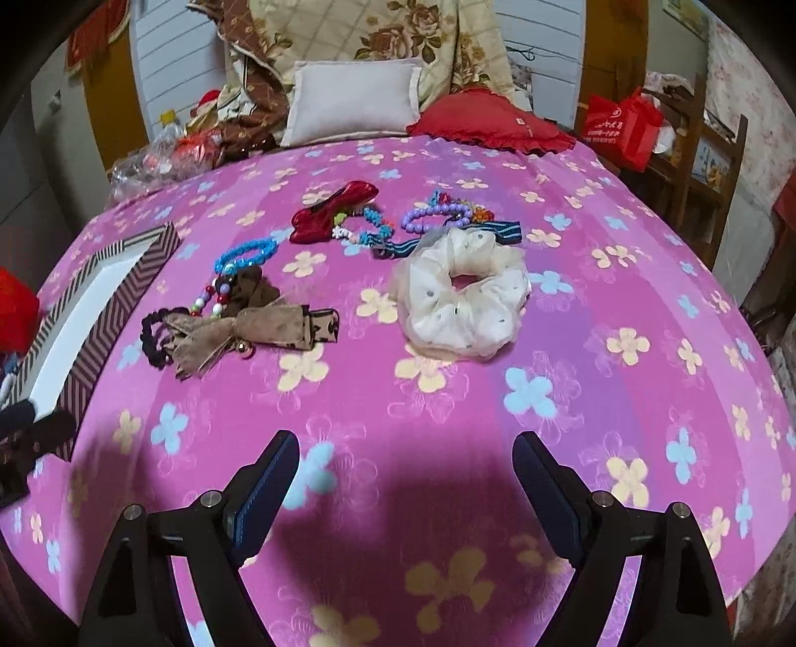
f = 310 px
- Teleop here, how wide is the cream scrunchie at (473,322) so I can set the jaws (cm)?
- Around 9.6 cm across.
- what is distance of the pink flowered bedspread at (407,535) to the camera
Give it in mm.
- I'd say 136 mm.
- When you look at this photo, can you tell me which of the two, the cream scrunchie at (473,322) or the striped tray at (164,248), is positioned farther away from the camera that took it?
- Farther: the striped tray
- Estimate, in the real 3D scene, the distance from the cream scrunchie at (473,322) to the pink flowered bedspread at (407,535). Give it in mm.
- Roughly 130 mm.
